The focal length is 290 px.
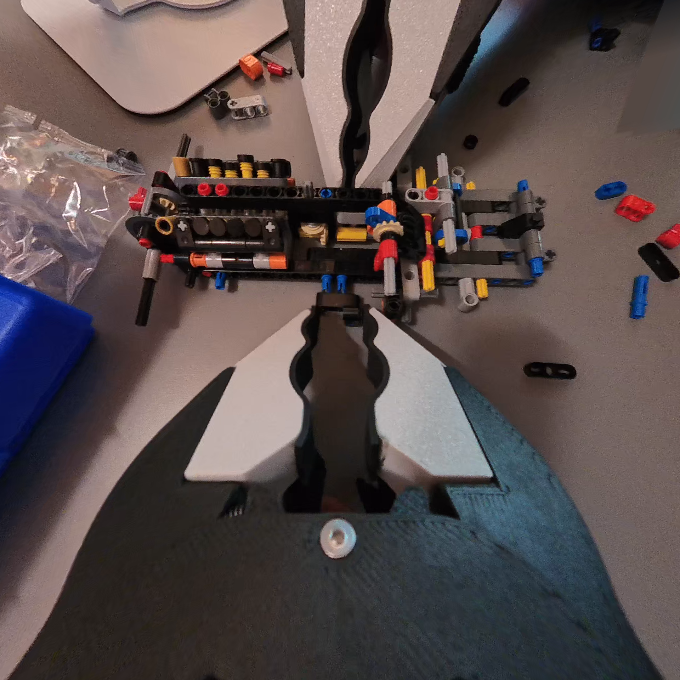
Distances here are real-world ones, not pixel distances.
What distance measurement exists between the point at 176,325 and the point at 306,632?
149 millimetres

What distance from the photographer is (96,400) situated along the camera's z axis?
0.475ft

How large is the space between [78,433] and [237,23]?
0.907ft

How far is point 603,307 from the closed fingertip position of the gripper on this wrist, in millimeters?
142

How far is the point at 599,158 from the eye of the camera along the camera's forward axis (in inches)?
6.85

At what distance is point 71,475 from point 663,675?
0.273 metres

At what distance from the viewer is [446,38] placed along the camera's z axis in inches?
4.16

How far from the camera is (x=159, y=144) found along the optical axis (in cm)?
17.9

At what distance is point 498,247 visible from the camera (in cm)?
15.1

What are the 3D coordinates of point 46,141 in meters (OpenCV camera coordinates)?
(-0.174, -0.118, 0.169)

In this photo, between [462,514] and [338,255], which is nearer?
[462,514]

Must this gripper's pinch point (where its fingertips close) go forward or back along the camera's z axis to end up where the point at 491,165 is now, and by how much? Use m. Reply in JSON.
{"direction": "forward", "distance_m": 0.022}

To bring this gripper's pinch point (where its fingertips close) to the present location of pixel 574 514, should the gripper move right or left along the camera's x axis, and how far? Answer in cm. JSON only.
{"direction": "right", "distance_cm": 4.6}

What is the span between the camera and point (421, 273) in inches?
5.46

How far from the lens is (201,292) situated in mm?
158

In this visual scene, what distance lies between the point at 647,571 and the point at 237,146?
0.304 metres

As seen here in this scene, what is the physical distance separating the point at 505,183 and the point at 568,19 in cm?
14.6

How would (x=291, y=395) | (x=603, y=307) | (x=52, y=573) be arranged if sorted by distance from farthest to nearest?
(x=603, y=307)
(x=52, y=573)
(x=291, y=395)

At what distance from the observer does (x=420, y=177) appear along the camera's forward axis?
14.6 cm

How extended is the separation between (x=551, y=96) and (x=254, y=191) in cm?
20.4

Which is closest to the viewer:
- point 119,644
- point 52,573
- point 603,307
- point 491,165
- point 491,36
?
point 119,644

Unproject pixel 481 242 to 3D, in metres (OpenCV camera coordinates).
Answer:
(0.075, -0.052, 0.152)

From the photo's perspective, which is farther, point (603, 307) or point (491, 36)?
point (491, 36)

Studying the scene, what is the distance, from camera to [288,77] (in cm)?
19.1

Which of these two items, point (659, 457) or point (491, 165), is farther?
point (491, 165)

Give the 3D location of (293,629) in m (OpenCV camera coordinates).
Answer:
(-0.007, 0.040, 0.040)

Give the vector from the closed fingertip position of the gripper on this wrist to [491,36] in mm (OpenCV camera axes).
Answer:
(104, -194, 45)
